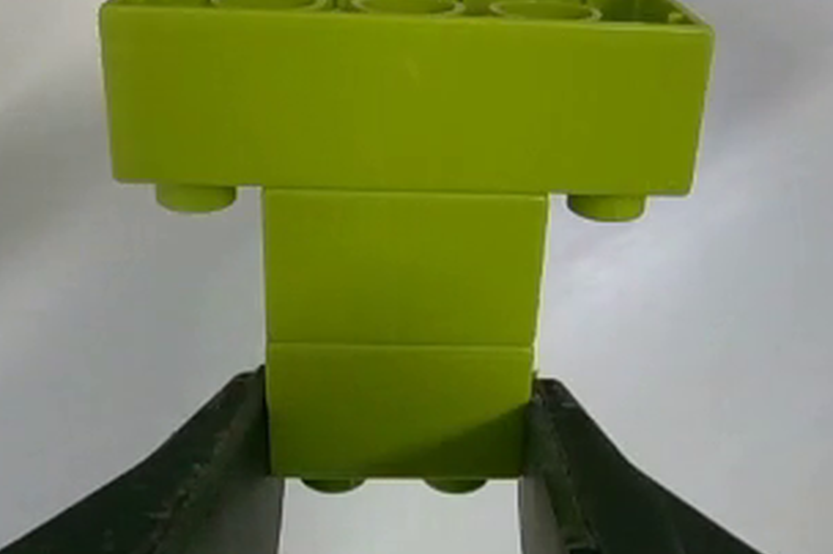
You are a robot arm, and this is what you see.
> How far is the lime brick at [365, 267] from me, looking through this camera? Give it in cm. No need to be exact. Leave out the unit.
12
